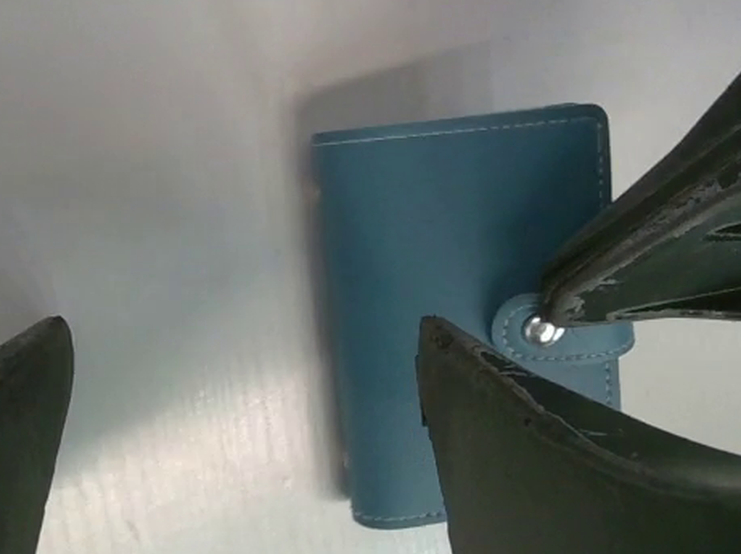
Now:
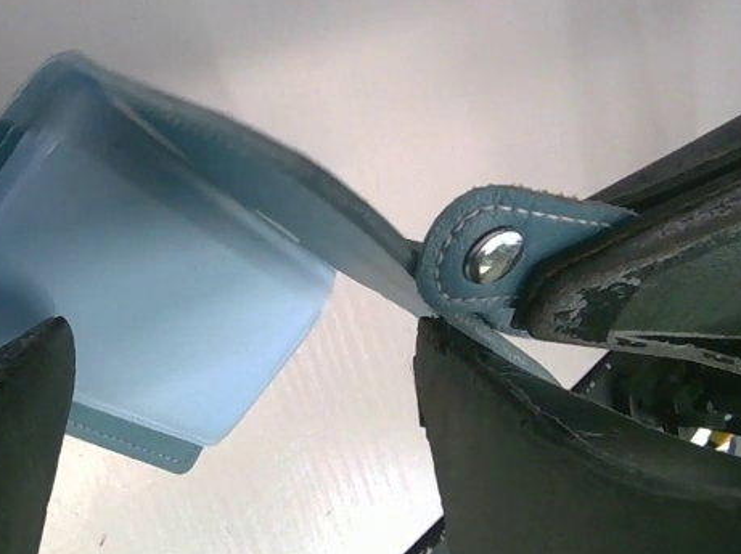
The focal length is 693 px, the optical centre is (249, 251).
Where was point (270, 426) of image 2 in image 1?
hidden
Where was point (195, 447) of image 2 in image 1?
hidden
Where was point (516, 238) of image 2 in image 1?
moved
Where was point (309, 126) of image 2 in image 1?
hidden
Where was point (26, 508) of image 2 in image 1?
on the gripper
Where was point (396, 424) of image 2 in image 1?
hidden
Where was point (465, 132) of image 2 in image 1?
hidden
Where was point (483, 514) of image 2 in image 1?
on the gripper
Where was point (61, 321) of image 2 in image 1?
on the gripper
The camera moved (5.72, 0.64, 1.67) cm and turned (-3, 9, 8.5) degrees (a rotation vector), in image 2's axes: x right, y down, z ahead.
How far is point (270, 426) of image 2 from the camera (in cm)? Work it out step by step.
In image 1: hidden, so can't triangulate
Depth by eye ≈ 22.6 cm
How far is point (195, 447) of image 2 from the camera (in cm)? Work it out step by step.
In image 1: hidden, so can't triangulate
Depth by eye ≈ 20.0 cm
